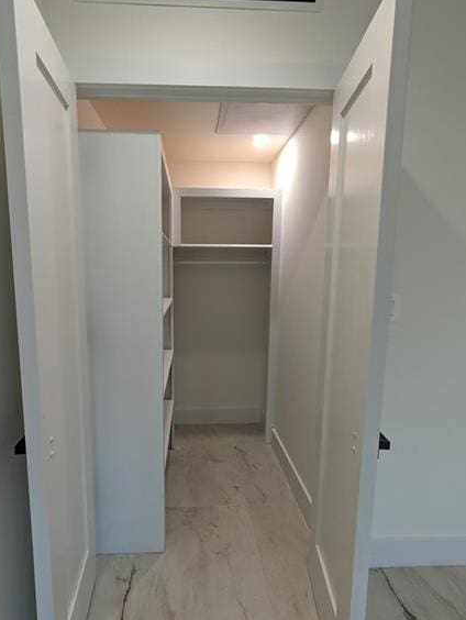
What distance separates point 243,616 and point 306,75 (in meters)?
2.23

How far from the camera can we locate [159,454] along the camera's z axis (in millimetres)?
1666

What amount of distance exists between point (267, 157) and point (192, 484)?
8.75 ft

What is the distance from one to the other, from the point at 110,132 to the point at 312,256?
4.21 ft

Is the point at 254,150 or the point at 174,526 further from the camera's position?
the point at 254,150

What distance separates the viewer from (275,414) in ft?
9.50

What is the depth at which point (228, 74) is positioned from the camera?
1.39 m

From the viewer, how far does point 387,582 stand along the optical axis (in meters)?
1.70

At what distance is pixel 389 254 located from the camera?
0.96 meters

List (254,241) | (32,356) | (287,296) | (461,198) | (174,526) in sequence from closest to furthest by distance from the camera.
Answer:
(32,356)
(461,198)
(174,526)
(287,296)
(254,241)

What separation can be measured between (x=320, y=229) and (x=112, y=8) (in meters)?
1.36

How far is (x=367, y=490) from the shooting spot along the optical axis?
1.04 meters

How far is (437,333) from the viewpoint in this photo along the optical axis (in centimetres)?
167

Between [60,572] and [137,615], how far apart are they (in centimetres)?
61

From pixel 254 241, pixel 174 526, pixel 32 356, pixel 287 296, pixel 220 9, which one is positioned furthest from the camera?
pixel 254 241

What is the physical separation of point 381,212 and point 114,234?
106cm

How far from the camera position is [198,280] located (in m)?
3.08

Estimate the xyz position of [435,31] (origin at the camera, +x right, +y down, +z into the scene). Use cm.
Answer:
(81, -112, 150)

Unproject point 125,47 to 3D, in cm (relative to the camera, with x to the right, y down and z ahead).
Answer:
(-42, -102, 133)

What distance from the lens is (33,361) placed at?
826 mm

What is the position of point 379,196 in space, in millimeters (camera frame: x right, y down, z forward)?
(375, -295, 945)

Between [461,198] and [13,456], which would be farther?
[461,198]

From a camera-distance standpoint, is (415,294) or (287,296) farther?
(287,296)
